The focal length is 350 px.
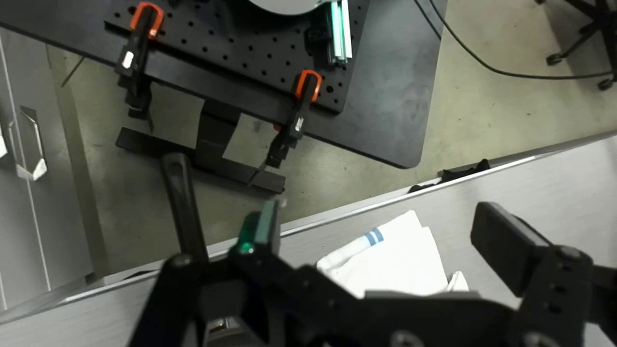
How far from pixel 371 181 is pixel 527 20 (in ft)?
4.745

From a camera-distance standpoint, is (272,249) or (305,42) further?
(305,42)

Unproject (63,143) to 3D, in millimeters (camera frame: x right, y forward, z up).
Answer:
(-760, 1092, 97)

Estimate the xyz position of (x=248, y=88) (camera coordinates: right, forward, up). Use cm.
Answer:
(-7.9, 46.2, 11.3)

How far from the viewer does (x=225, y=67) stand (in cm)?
44.5

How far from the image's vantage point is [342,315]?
0.081 meters

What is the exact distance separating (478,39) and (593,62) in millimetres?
867

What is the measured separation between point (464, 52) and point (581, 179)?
141.3 centimetres

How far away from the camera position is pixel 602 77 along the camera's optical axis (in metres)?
2.174

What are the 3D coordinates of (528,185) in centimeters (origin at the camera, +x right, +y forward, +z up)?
(38.8, 62.9, -1.8)

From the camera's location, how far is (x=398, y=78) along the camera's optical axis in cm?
53.9

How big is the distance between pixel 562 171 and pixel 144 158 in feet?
4.200

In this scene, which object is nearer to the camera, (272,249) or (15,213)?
(272,249)

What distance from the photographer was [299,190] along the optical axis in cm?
146.9

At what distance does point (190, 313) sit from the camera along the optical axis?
0.086 metres

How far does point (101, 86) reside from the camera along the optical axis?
4.358ft

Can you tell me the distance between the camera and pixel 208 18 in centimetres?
44.8

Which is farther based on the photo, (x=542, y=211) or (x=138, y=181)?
(x=138, y=181)

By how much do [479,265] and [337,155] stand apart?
1.022 m

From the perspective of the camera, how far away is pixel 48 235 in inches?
32.40

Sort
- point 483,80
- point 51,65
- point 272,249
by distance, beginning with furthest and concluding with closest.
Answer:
point 483,80 > point 51,65 > point 272,249

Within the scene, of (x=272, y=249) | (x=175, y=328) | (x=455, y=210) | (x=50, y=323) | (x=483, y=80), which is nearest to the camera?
(x=175, y=328)

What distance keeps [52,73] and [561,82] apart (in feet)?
8.166
